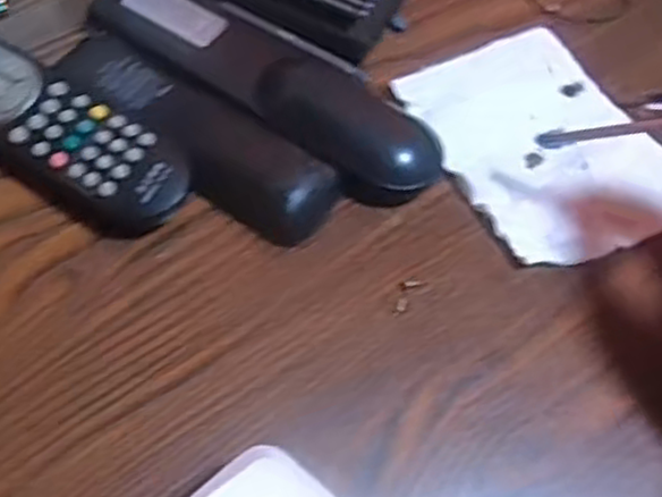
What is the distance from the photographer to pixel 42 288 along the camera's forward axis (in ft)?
1.102

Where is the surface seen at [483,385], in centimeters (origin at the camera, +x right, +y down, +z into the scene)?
(6.3, 6.0, 35.7)

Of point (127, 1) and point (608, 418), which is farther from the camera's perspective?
point (127, 1)

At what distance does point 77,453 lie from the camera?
307mm

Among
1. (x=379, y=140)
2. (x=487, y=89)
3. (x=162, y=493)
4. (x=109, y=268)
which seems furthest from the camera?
(x=487, y=89)

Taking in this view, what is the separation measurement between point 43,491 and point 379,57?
276 mm

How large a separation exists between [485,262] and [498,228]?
0.058ft

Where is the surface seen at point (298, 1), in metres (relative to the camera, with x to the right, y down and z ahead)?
(-0.019, -0.130, 0.428)

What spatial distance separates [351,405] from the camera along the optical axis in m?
0.339

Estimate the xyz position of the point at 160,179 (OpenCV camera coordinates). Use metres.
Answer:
(-0.077, -0.031, 0.346)

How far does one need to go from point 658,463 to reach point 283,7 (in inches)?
10.94

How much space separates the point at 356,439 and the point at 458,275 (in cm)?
9.5

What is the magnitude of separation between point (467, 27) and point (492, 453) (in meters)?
0.234

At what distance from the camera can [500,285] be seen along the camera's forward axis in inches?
15.01

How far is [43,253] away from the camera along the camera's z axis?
1.123 ft

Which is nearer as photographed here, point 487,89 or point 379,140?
point 379,140

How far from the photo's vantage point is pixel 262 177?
1.193 ft

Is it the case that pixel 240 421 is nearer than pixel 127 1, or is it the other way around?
pixel 240 421

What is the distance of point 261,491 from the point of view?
28.2 cm

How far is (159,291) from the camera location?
0.348m

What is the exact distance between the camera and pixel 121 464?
31.0 centimetres

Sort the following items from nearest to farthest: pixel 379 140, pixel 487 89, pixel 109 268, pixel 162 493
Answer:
pixel 162 493 → pixel 109 268 → pixel 379 140 → pixel 487 89

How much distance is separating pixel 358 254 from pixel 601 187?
0.126 meters
